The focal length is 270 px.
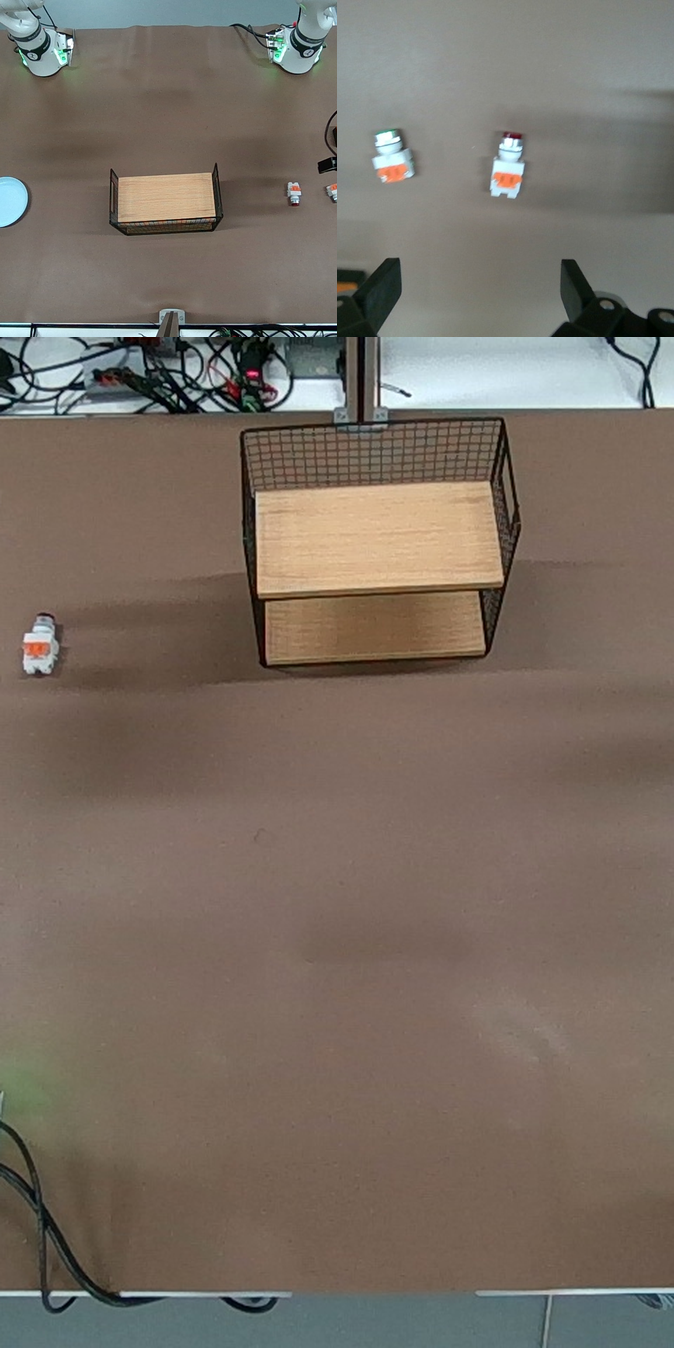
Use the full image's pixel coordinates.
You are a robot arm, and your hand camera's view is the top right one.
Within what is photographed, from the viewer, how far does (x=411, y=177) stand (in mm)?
360

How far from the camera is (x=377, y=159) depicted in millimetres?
322

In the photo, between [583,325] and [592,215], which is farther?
[592,215]

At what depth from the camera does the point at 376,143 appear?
13.55 inches

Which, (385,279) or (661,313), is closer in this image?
(661,313)

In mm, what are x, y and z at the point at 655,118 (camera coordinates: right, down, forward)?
(197, -66, 362)

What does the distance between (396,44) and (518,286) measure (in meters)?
0.373

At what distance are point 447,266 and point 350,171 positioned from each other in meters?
0.190

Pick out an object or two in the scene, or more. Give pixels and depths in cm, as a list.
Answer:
- red button (507, 169): 33.6 cm

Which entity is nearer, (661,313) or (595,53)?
(661,313)

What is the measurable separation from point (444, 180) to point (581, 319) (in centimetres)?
29.3

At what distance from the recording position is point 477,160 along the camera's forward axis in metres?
0.361

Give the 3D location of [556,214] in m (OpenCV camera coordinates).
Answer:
(0.073, 0.066, 0.389)

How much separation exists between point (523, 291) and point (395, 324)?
0.210 metres

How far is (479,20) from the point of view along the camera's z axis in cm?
31.6

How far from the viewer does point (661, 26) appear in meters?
0.333

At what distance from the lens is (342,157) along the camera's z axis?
34.6 centimetres

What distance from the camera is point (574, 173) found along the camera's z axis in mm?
375
